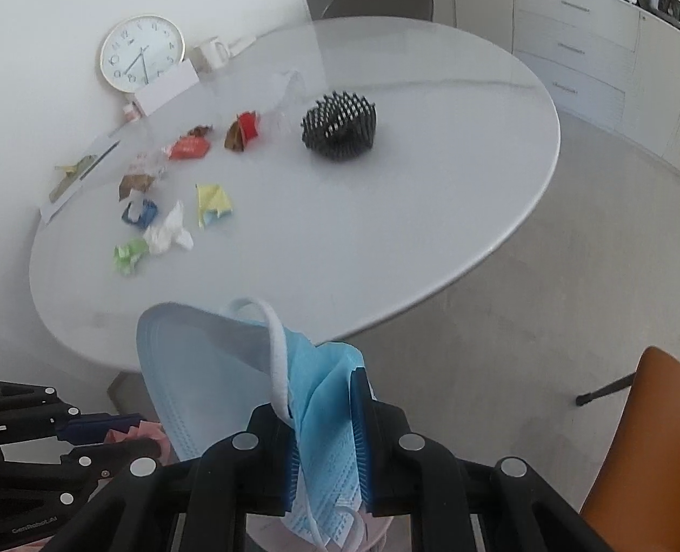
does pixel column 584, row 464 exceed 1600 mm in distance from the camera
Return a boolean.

False

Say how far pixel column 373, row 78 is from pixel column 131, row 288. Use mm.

I get 556 mm.

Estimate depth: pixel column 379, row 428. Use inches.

Depth: 3.3 in.

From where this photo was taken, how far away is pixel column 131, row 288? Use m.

The depth is 0.373 m.

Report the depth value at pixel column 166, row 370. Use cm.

12.4 cm, roughly.

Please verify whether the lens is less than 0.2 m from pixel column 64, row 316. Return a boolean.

False

